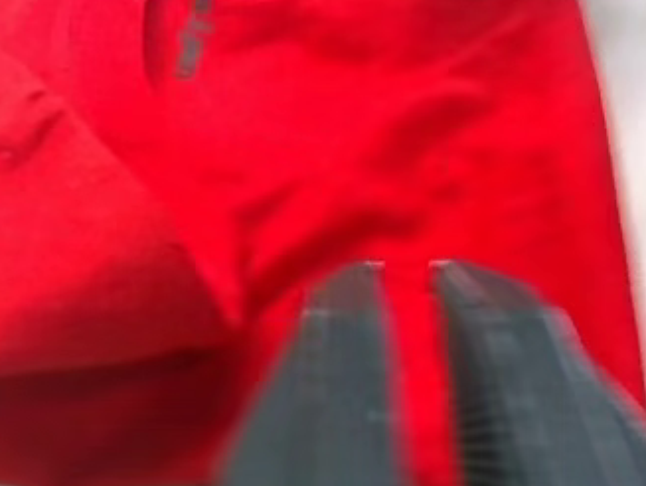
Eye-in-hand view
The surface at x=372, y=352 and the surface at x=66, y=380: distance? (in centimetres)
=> Approx. 8.5 centimetres.
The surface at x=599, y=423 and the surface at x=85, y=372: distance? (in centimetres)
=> Approx. 10.1 centimetres.
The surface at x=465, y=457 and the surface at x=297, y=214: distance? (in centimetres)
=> Approx. 10.7 centimetres.
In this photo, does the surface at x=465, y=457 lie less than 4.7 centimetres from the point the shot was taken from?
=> No.
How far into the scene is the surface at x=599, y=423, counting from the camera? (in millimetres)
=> Approx. 65 millimetres.
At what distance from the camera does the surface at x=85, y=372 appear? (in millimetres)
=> Approx. 141 millimetres.
